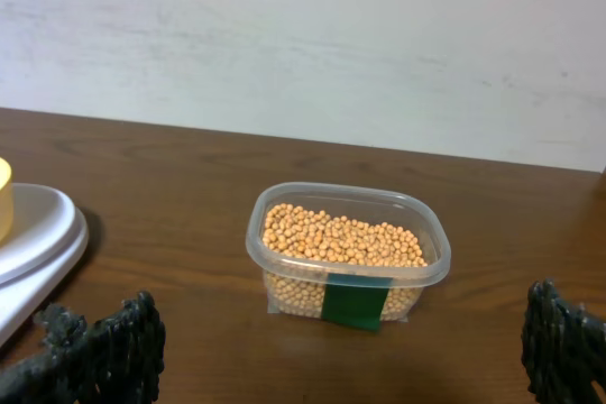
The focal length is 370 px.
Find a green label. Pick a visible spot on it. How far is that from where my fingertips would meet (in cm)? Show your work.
Where the fingertips would meet: at (334, 333), depth ≈ 9.5 cm
Green label: at (352, 306), depth ≈ 27.7 cm
Forward = object depth - fingertip depth = 27.7 - 9.5 = 18.2 cm
Right of the fingertips ≈ 1.4 cm
Down from the fingertips ≈ 4.6 cm
Straight-line distance = sqrt(forward^2 + right^2 + down^2) = sqrt(18.2^2 + 1.4^2 + 4.6^2) = 18.8 cm
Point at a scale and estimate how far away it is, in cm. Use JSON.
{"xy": [28, 263], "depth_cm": 26.9}
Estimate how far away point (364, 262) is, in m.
0.283
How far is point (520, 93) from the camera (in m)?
0.583
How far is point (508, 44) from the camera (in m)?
0.544
